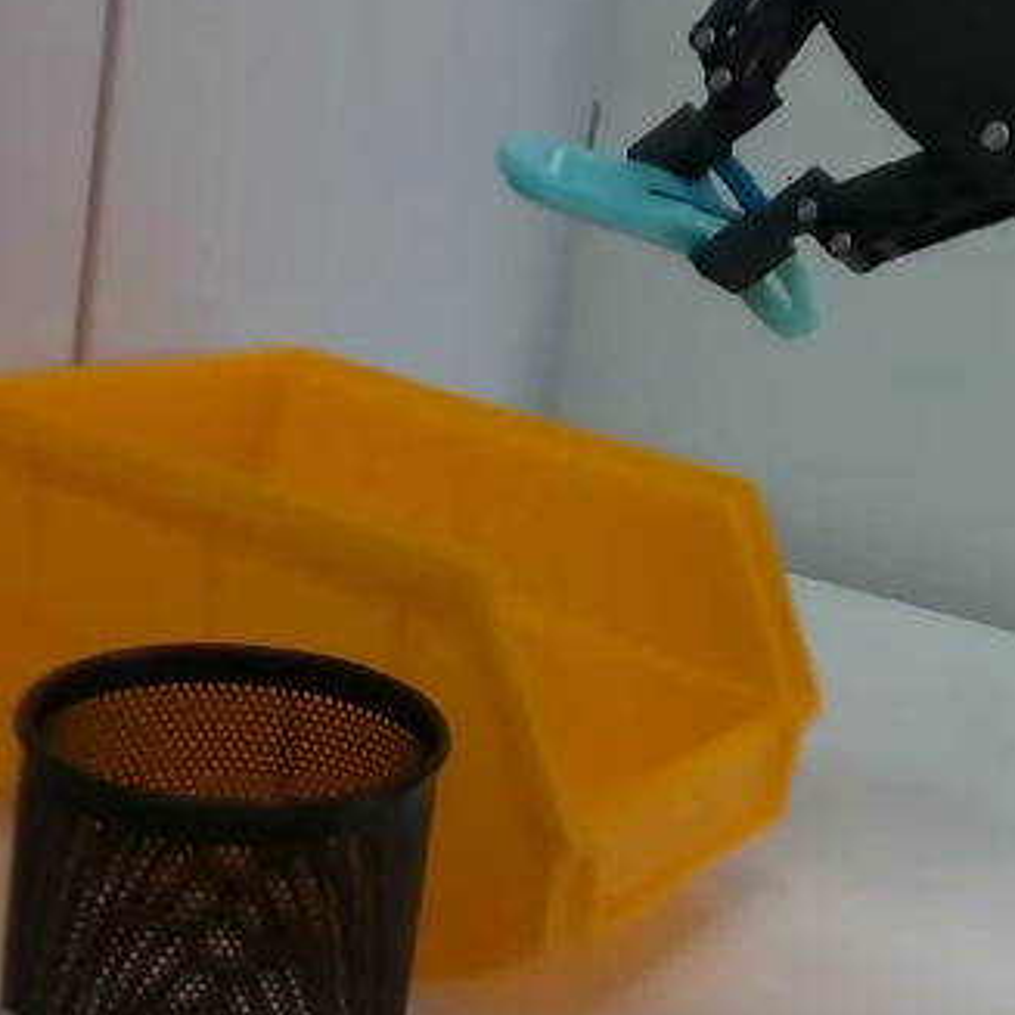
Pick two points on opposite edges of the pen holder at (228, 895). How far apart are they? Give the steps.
Real size ≈ 7.6 cm
Opposite edges: (9, 898), (418, 922)
Size in the image = sqrt((418 - 9)^2 + (922 - 898)^2) = 410 px
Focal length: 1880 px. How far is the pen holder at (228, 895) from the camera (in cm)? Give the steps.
Depth = focal length * real size / size in the image = 1880 * 7.6 / 410 = 34.8 cm
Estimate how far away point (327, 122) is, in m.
0.68
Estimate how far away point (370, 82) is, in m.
0.70
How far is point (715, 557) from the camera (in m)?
0.56
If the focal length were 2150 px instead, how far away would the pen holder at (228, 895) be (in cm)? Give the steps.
Depth = focal length * real size / size in the image = 2150 * 7.6 / 410 = 39.9 cm
